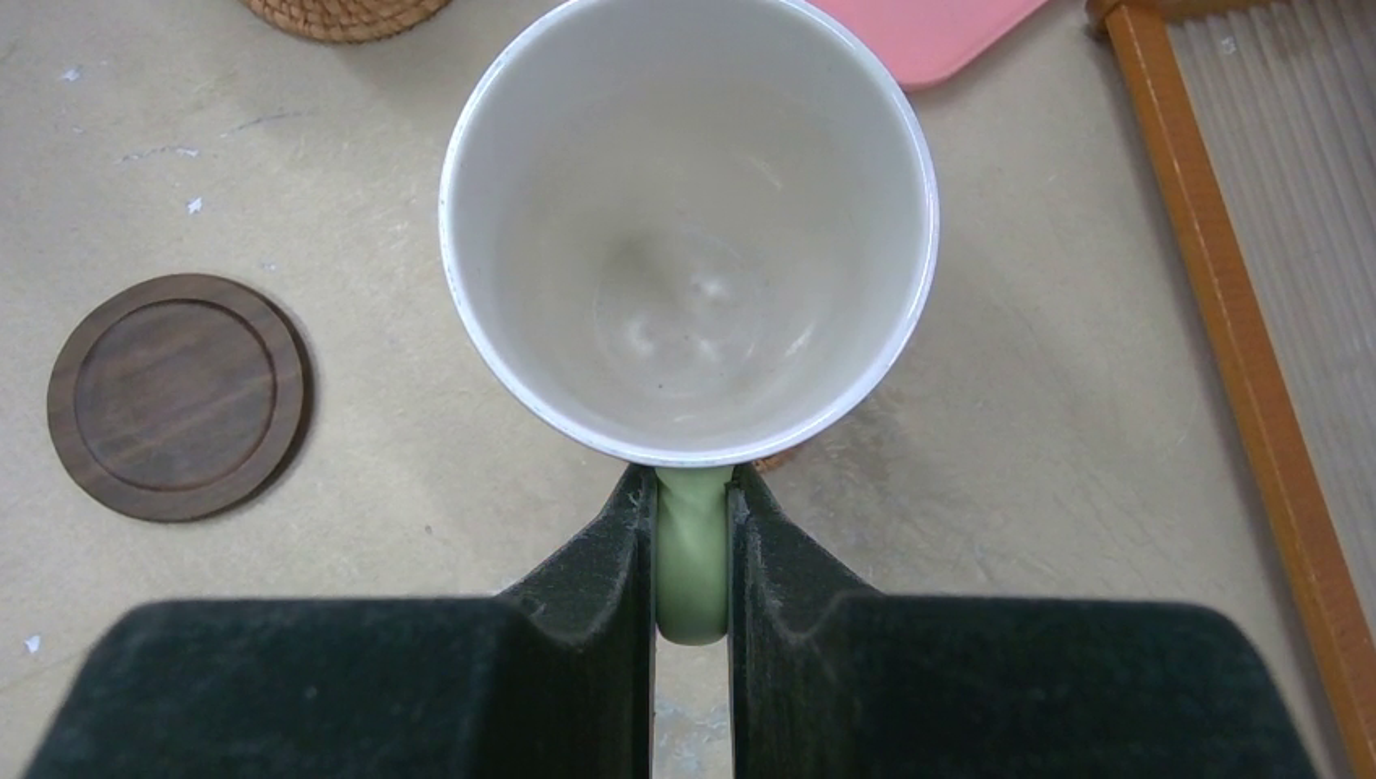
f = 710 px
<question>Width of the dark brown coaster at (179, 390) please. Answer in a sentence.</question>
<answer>To grasp the dark brown coaster at (179, 390), the gripper must open about 9.2 cm.</answer>
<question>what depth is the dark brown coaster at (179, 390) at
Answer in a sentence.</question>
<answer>Along the camera's viewing axis, the dark brown coaster at (179, 390) is 25.1 cm out.</answer>
